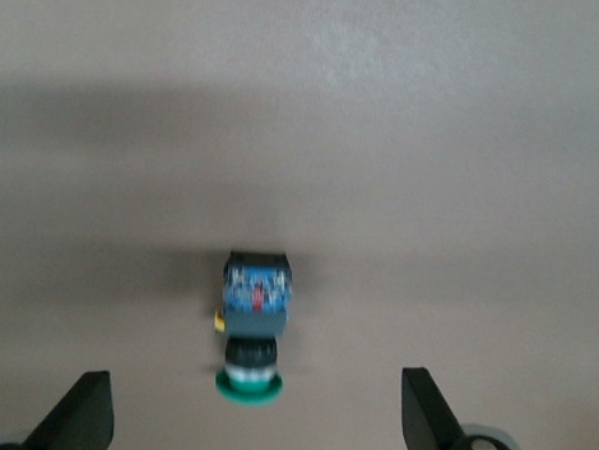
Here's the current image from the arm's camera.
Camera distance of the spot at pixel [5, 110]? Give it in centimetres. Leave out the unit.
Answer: 24.4
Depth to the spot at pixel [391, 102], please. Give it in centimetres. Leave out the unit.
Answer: 26.2
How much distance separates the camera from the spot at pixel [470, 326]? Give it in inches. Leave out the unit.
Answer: 12.1
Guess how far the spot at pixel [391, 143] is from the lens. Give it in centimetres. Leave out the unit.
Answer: 26.8
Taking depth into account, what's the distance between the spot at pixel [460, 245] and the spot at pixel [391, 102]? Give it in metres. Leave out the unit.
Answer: 0.094
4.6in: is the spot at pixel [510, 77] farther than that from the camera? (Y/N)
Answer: Y.
